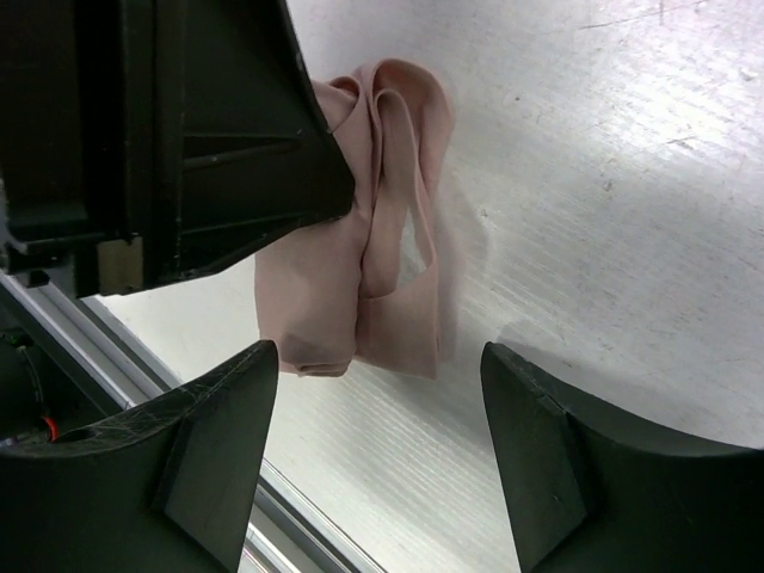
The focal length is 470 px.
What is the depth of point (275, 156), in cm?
11.7
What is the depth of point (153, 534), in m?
0.072
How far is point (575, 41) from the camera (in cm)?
12.9
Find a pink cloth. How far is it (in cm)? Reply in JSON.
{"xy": [332, 305], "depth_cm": 15.6}
